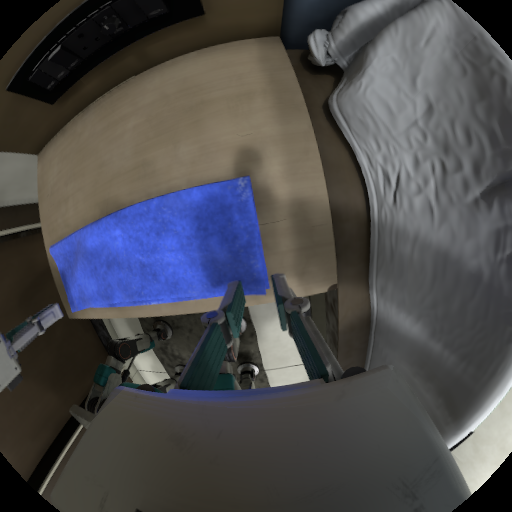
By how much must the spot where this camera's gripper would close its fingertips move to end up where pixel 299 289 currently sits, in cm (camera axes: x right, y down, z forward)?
(5.1, 0.4, 6.2)

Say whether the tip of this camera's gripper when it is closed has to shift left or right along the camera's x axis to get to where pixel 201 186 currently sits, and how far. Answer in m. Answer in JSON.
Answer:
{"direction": "left", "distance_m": 0.060}

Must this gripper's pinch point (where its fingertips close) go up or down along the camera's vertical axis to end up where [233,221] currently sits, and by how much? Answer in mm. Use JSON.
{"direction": "up", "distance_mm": 74}

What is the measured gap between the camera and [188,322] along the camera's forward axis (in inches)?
28.37

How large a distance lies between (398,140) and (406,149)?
1.2 centimetres

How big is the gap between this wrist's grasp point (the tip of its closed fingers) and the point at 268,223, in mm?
86

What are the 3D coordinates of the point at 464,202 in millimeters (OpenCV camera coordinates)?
(181, -46, 93)

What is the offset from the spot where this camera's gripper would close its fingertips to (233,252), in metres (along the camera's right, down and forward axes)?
(-0.027, -0.040, 0.047)

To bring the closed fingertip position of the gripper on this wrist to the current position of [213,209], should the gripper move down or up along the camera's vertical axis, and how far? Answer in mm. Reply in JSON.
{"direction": "up", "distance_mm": 87}

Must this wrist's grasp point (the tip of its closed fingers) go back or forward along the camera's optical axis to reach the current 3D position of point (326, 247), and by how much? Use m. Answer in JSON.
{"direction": "forward", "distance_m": 0.049}

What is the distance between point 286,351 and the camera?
74.9 centimetres

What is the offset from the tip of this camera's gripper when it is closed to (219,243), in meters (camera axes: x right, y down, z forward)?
(-0.043, -0.050, 0.045)

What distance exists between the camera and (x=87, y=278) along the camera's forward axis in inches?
9.21

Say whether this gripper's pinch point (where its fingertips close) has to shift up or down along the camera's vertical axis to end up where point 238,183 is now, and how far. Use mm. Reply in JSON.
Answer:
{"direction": "up", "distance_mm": 110}

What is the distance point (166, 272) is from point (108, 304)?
0.462ft

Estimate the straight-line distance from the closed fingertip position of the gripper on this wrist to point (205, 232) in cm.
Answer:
9.6

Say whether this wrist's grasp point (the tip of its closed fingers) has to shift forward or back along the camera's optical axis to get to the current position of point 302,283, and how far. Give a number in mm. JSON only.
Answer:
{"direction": "forward", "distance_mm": 60}

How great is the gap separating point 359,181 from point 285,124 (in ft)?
0.375

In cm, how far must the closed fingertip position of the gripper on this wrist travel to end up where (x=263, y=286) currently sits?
5.1

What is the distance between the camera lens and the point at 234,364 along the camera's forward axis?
76.8 centimetres
